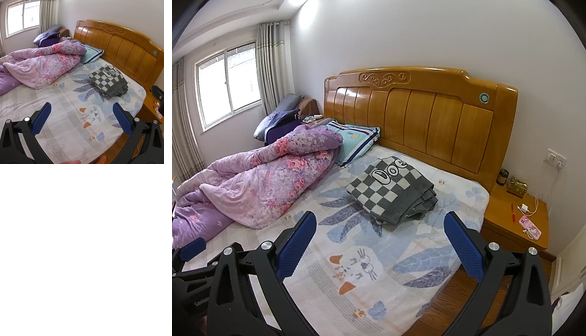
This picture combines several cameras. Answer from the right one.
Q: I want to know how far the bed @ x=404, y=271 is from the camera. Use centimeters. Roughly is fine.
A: 46cm
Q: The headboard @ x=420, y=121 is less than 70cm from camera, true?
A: No
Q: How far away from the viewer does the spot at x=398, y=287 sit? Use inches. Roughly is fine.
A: 16in
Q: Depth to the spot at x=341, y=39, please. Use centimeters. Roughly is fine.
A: 119cm
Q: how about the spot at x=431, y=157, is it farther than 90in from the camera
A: No
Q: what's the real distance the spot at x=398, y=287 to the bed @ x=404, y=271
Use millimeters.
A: 66mm
